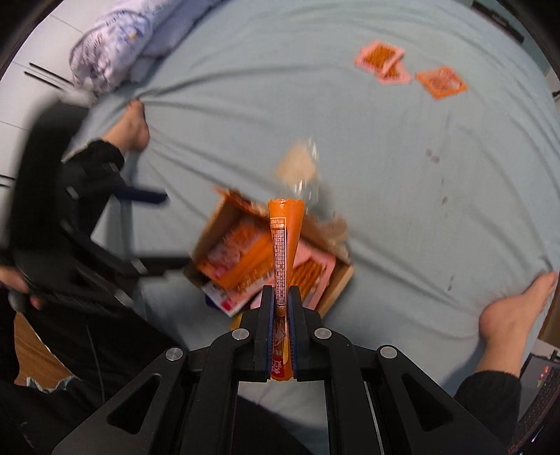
How far is the spot at pixel (334,151) from me, looking through this camera?
A. 39 centimetres
B. 26 centimetres
=> B. 26 centimetres
Depth of the spot at pixel (349,224) from the viewer?
A. 24 centimetres
B. 13 centimetres
=> A. 24 centimetres
Tell me which of the spot at pixel (409,142) and the spot at pixel (300,123) is more distant from the lens.
A. the spot at pixel (300,123)
B. the spot at pixel (409,142)
=> A. the spot at pixel (300,123)
In this picture, how far from the camera is the spot at pixel (311,77)?
A. 91 centimetres
B. 42 centimetres
C. 28 centimetres
D. 62 centimetres
=> C. 28 centimetres
The spot at pixel (306,416): less than 50 centimetres from camera?
A. Yes
B. No
=> A. Yes
